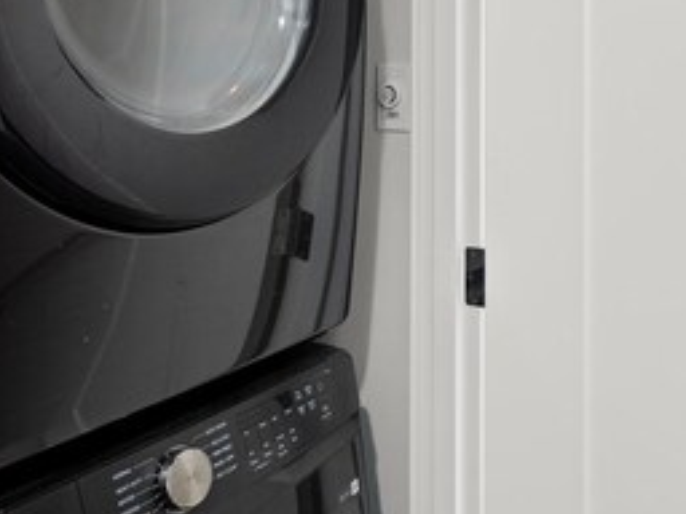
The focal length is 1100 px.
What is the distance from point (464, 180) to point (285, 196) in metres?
0.41

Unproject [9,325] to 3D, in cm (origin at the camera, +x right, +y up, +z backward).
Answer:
(-24, -5, -87)

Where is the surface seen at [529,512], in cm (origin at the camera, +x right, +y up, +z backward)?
(27, -37, -157)

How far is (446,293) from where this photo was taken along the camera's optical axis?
155 cm

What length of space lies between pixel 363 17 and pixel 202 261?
1.24 feet

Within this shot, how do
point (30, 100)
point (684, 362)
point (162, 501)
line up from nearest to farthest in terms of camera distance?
1. point (30, 100)
2. point (162, 501)
3. point (684, 362)

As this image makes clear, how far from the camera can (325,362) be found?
4.44ft

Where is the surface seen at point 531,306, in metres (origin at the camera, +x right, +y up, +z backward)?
(0.27, -0.07, -1.54)

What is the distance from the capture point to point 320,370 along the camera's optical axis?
1332 mm

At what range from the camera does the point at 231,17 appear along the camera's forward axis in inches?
44.1

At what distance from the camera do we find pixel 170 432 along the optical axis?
1.08 metres

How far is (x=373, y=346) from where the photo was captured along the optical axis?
62.8 inches

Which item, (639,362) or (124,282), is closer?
(124,282)

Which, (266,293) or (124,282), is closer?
(124,282)

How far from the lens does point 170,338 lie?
41.1 inches

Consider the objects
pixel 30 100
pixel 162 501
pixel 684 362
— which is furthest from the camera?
pixel 684 362

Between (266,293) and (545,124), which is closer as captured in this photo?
(266,293)

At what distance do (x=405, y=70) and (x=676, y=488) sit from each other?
692 mm

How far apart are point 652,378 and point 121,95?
2.79 ft

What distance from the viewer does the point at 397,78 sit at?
1.55 metres

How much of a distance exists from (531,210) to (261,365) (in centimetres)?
45

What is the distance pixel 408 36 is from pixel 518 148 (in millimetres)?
219

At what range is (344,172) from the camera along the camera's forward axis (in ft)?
4.25
